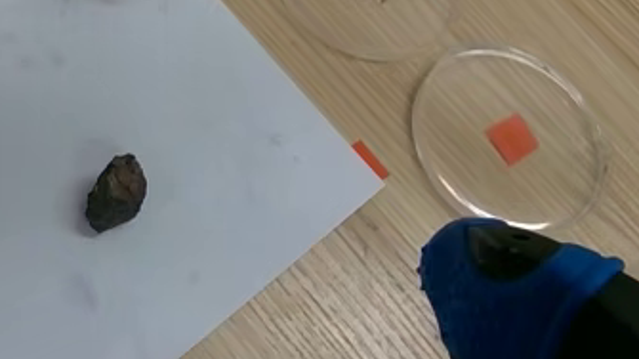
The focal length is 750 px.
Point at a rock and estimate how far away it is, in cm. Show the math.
Position in the image: (117, 195)
Edges: (97, 232), (136, 162)
Span in pixels = √((136 − 97)² + (232 − 162)²) = 80 px
True span ≈ 2.9 cm
Distance from the camera = focal length × true span / span in pixels = 750 × 2.9 / 80 = 27.2 cm
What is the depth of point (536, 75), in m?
0.349
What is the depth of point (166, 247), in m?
0.284
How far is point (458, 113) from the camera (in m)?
0.333
